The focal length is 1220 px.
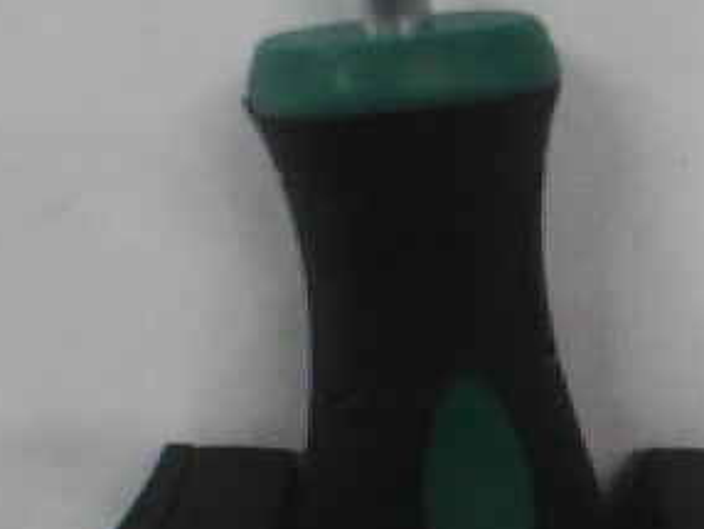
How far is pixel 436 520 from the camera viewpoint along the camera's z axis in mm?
97

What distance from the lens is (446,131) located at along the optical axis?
93 mm

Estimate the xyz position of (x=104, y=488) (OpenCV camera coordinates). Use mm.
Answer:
(-26, 24, 135)

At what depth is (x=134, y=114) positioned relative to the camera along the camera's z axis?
12.4 cm

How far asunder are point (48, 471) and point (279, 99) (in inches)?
2.36

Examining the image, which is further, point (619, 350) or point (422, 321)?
point (619, 350)

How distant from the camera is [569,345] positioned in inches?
4.98

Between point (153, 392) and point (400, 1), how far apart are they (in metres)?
0.05

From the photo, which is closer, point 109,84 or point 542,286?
point 542,286

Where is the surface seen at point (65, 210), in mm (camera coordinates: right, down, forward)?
(-29, -6, 126)

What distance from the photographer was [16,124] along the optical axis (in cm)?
12.5

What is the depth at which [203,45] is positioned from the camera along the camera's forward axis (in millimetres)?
121

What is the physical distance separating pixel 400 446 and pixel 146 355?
41mm

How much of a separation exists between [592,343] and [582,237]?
0.01 metres

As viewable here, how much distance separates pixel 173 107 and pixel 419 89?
3.9 cm

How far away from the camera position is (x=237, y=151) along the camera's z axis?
123 millimetres

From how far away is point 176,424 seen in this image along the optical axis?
0.13 m

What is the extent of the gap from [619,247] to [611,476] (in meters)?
0.03

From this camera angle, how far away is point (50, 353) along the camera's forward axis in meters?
0.13

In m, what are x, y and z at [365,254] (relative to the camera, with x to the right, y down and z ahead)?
(0.001, -0.001, 0.096)

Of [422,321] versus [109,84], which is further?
[109,84]
